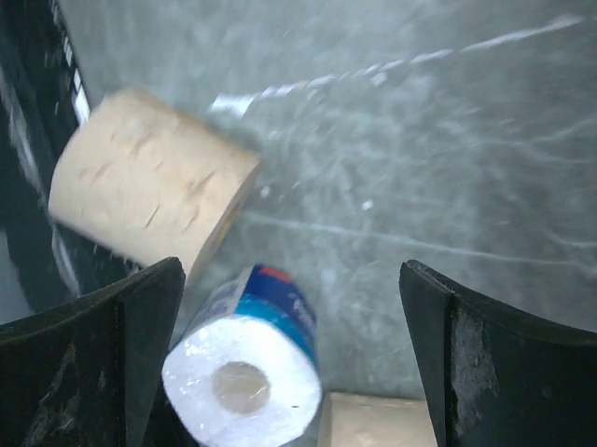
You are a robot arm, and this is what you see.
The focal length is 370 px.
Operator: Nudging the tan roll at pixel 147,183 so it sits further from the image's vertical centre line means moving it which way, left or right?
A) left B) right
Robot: A)
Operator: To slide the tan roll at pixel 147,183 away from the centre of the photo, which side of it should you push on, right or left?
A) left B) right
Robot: B)
